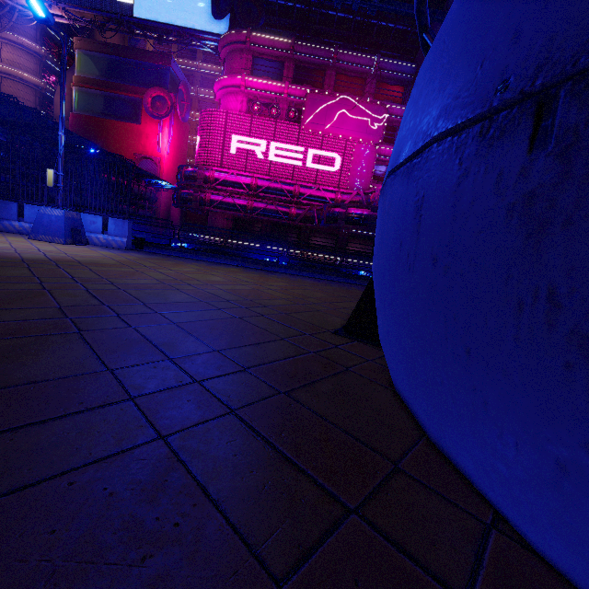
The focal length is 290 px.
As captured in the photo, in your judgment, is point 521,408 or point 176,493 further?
point 176,493

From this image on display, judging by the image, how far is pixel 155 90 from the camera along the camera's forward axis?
40.5 metres

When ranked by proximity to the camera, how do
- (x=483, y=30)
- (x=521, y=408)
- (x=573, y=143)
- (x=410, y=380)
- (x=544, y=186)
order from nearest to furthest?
(x=573, y=143) < (x=544, y=186) < (x=521, y=408) < (x=483, y=30) < (x=410, y=380)

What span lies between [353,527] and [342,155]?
38786 millimetres

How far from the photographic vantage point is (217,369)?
238 centimetres

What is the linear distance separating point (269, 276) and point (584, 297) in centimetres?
844

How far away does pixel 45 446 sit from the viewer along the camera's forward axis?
1345mm

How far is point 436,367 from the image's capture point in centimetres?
159

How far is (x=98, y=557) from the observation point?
95 cm

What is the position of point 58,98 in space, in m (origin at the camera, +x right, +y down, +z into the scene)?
(-37.22, -30.84, 46.44)

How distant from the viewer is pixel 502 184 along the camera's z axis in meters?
1.13

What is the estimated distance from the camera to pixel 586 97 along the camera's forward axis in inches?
34.1

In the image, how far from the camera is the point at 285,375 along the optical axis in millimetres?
2477

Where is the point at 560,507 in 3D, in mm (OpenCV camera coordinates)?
(939, 753, 1041)

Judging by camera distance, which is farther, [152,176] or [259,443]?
[152,176]

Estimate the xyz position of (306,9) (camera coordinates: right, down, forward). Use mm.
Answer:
(1665, -38174, 39469)

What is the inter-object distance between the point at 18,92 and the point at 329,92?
47.9 meters

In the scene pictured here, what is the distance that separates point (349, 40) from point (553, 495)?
5362 cm

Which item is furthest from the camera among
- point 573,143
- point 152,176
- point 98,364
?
point 152,176

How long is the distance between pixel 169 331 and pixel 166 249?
481 inches

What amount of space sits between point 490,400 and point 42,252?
868cm

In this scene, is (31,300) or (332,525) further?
(31,300)

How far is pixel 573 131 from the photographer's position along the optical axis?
90cm
